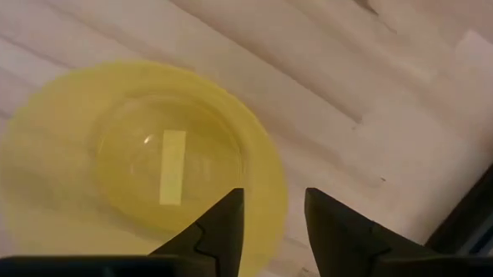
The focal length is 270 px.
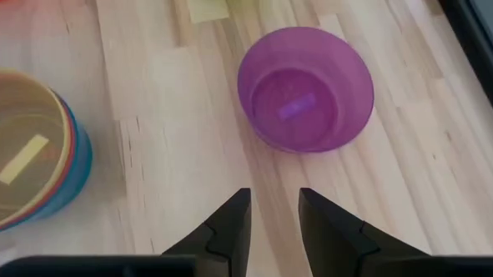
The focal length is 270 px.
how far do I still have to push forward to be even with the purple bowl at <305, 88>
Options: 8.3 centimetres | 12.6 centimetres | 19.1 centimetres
19.1 centimetres

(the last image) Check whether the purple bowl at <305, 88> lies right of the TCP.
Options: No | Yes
Yes

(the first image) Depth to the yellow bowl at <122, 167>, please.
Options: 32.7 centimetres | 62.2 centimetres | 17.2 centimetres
17.2 centimetres

